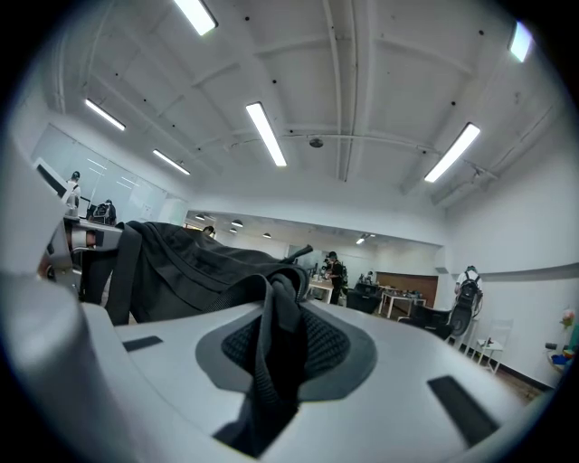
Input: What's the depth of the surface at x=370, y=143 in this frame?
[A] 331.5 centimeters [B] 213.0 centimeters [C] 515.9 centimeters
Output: [B] 213.0 centimeters
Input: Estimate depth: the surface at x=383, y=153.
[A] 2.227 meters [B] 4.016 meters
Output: [A] 2.227 meters
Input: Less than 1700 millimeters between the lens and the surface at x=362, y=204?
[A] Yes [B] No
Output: [B] No
